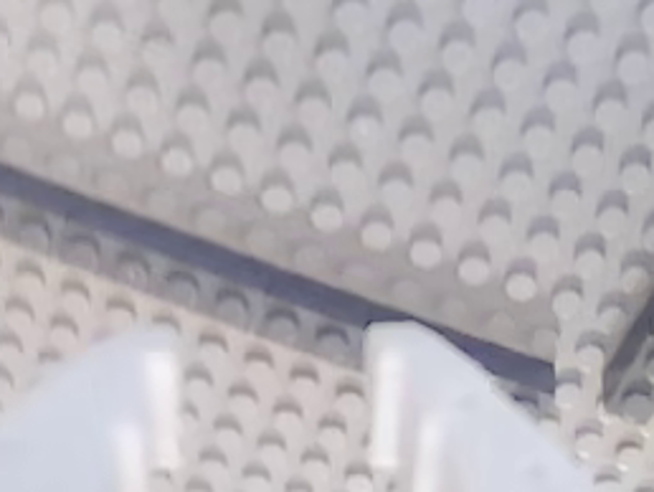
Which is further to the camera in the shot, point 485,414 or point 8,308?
point 8,308

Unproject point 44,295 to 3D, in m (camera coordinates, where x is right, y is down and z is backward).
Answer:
(-0.047, 0.009, -0.230)

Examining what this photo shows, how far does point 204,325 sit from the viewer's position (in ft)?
0.745

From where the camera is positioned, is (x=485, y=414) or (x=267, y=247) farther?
(x=267, y=247)

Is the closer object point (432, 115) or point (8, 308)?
point (432, 115)

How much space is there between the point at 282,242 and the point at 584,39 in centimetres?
5.8

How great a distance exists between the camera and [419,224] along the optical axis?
0.213 metres

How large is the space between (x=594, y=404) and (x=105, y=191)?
0.286 feet

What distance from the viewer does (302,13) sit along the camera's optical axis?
0.649 ft

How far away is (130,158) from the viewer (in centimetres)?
21.5

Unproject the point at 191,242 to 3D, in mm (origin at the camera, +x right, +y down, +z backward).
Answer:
(-21, -1, -217)

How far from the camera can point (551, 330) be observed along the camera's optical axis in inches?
8.56

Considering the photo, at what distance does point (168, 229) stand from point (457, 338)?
49 mm

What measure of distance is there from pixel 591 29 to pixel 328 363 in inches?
2.79

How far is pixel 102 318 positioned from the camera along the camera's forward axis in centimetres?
23.0

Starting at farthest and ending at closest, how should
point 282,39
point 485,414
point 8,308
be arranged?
point 8,308, point 282,39, point 485,414

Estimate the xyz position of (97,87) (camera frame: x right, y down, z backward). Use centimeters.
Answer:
(-3.4, -2.4, -20.7)

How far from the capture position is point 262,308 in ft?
0.699

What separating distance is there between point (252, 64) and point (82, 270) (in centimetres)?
4.7

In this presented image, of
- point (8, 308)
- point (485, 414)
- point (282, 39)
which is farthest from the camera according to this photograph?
point (8, 308)

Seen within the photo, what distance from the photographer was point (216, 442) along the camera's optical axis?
23.9cm

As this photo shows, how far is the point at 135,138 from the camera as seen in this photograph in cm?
21.1
